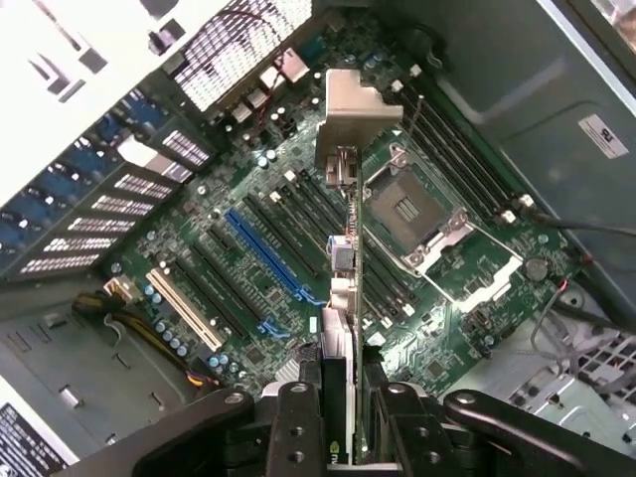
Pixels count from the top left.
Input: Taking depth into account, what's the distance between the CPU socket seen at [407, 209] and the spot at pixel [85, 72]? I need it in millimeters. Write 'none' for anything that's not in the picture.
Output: 308 millimeters
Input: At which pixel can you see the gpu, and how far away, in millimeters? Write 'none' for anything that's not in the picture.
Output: [340, 299], 157 millimeters
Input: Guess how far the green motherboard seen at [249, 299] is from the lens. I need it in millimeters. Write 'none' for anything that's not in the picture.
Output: 337 millimeters
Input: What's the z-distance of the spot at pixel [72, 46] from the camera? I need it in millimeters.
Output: 325 millimeters
